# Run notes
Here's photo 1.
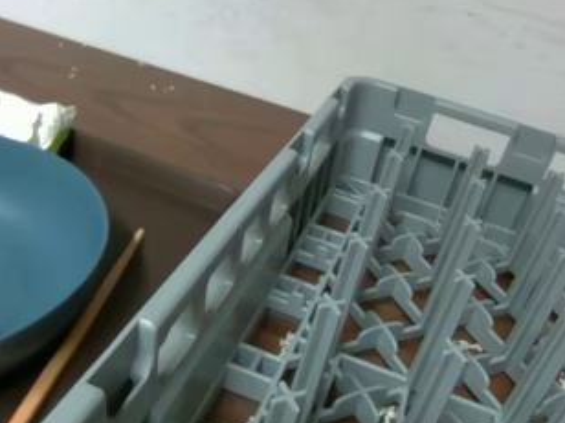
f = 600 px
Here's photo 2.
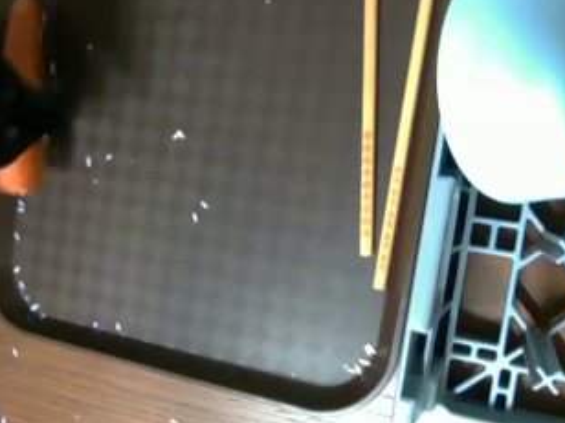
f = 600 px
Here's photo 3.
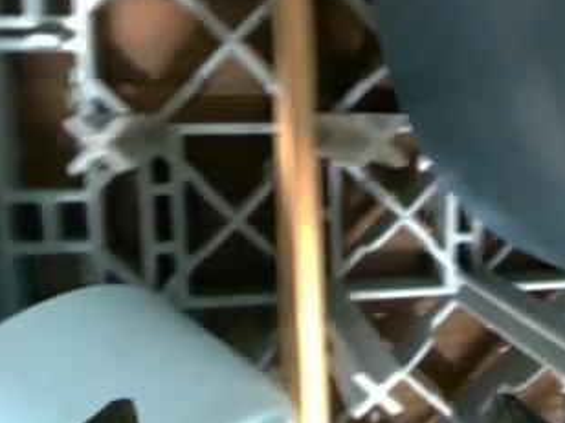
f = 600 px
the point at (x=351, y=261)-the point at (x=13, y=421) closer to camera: the point at (x=13, y=421)
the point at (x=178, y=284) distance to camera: 19.3 cm
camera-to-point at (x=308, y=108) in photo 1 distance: 63.2 cm
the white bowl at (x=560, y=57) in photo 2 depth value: 20.4 cm
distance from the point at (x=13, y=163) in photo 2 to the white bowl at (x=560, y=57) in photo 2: 32.2 cm
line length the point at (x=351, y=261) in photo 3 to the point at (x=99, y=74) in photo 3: 9.8 cm
